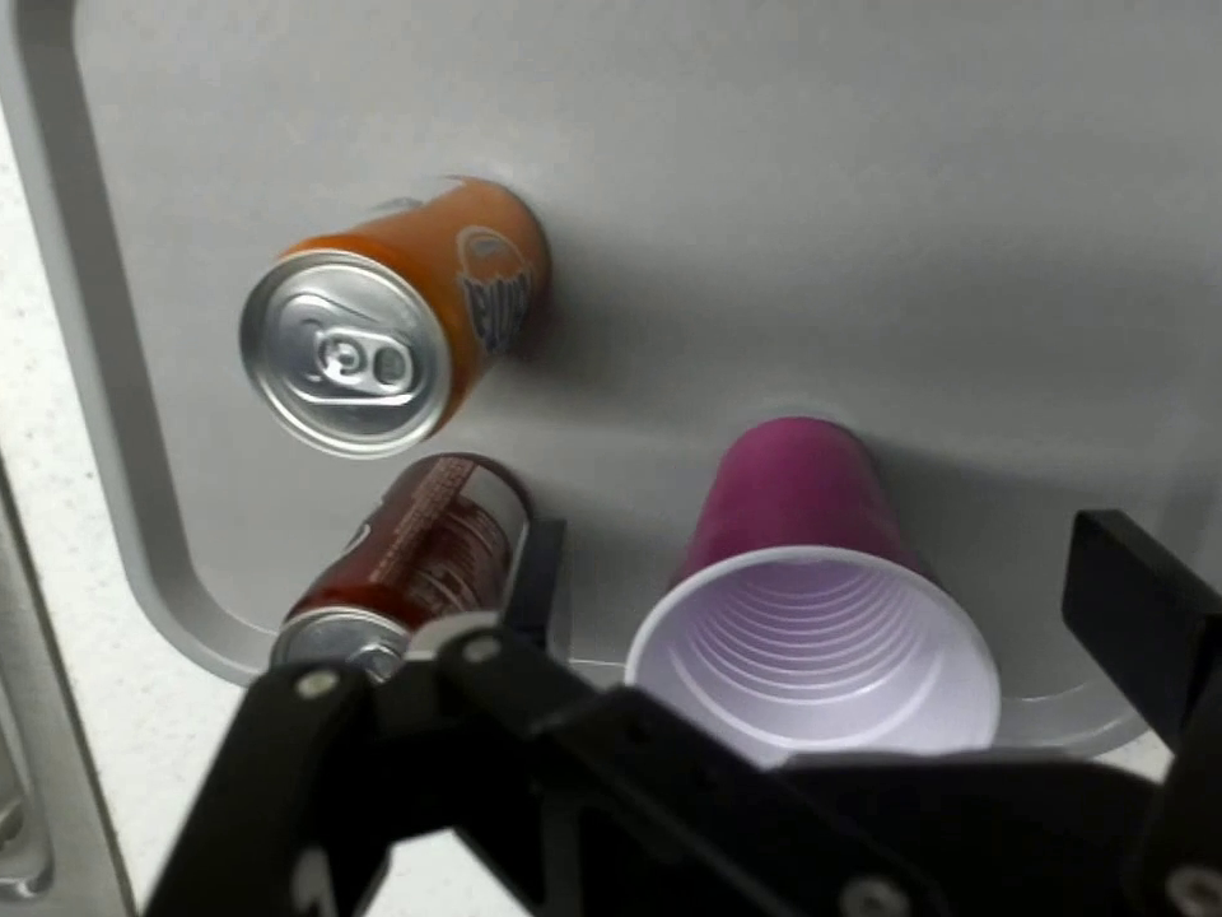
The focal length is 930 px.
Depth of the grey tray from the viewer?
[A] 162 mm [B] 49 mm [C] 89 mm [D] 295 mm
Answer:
[D] 295 mm
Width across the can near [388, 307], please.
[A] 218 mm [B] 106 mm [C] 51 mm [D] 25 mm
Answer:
[C] 51 mm
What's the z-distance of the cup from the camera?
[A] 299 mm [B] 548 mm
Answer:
[A] 299 mm
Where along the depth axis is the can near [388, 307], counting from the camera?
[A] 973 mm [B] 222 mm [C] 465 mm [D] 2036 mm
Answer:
[B] 222 mm
